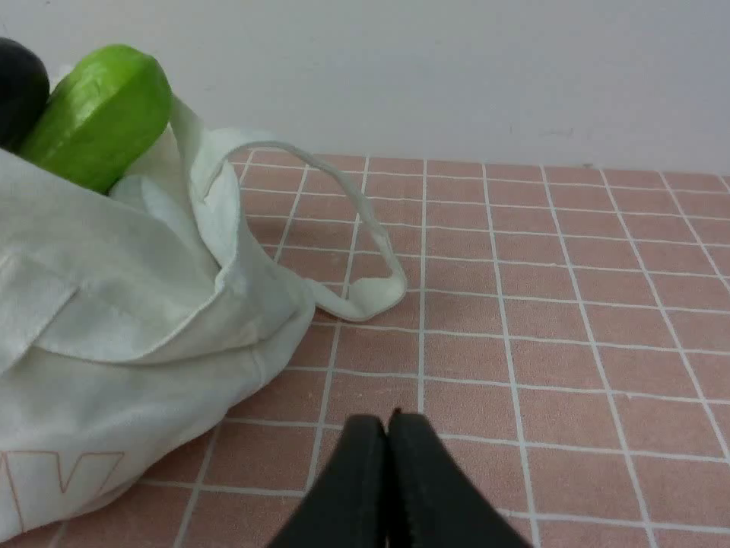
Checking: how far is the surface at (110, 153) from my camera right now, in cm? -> Approx. 30.5 cm.
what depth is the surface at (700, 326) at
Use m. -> Approx. 0.391 m.
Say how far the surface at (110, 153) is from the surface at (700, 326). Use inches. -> Approx. 12.7 in.
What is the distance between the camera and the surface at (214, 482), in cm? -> Approx. 28.1 cm.
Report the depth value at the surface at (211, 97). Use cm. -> Approx. 52.7 cm.
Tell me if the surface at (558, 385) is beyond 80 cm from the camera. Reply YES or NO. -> NO.
